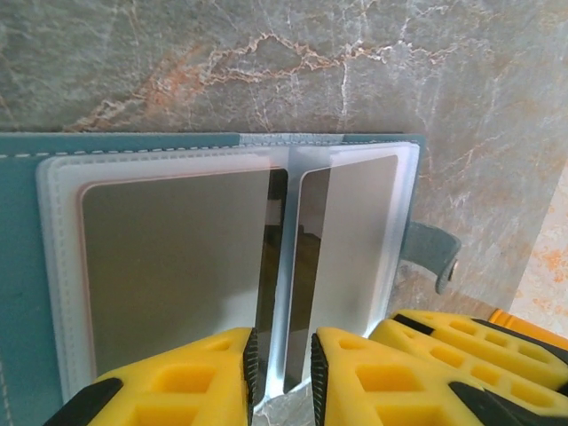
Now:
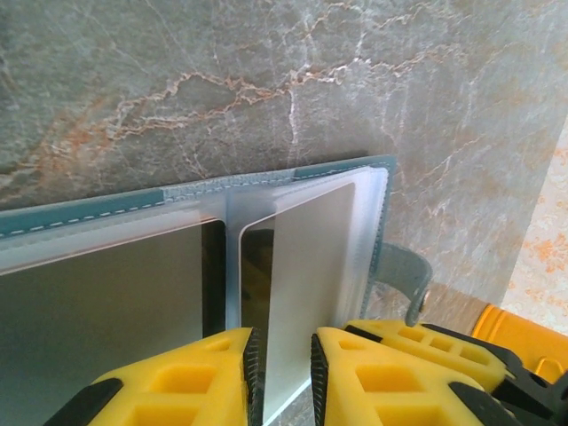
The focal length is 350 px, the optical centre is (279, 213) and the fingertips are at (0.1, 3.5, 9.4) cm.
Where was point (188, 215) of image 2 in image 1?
[260, 159]
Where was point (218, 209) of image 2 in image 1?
[283, 159]
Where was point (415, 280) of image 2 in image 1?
[443, 255]
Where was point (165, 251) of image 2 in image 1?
[240, 189]
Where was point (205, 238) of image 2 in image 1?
[271, 183]
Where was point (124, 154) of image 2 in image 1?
[210, 99]
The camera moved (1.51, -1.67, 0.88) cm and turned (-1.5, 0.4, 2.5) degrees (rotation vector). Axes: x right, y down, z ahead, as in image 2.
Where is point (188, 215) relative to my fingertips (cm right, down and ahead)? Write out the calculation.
In image 1: (260, 159)
Lens distortion: small
With the camera's turn undone = (260, 159) rotated by (1.5, -0.4, -2.5) degrees = (255, 150)
Parallax in x = 255 − 188 = 67 px
Pixels from centre = 255 − 279 = -24 px
Depth = (focal length × move right − pixels from centre × move ahead) ÷ parallax = (350 × 1.51 − (-24) × 0.88) ÷ 67 = (528.5 − (-21.12)) ÷ 67 = 549.62 ÷ 67 = 8.2 cm
Right of the camera = (x − centre x) × depth ÷ focal length = (188 − 279) × 8.2 ÷ 350 = -2.1 cm
Down from the camera = (y − centre y) × depth ÷ focal length = (215 − 213) × 8.2 ÷ 350 = 0.0 cm
From the fingertips = (right, down, depth) − fingertips = (-2.1, 0.0, 8.2) − (0.1, 3.5, 9.4) = (-2.2, -3.5, -1.2) cm
Is that point where the fingertips would close? no
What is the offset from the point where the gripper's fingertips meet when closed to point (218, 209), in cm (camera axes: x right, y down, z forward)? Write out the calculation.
In image 1: (283, 159)
Lens distortion: small
With the camera's turn undone = (283, 159) rotated by (1.5, -0.4, -2.5) degrees = (278, 150)
Parallax in x = 278 − 218 = 60 px
Pixels from centre = 278 − 279 = -1 px
Depth = (focal length × move right − pixels from centre × move ahead) ÷ parallax = (350 × 1.51 − (-1) × 0.88) ÷ 60 = (528.5 − (-0.88)) ÷ 60 = 529.38 ÷ 60 = 8.8 cm
Right of the camera = (x − centre x) × depth ÷ focal length = (218 − 279) × 8.8 ÷ 350 = -1.5 cm
Down from the camera = (y − centre y) × depth ÷ focal length = (209 − 213) × 8.8 ÷ 350 = -0.1 cm
From the fingertips = (right, down, depth) − fingertips = (-1.5, -0.1, 8.8) − (0.1, 3.5, 9.4) = (-1.6, -3.6, -0.6) cm
Is that point where the fingertips would close? no
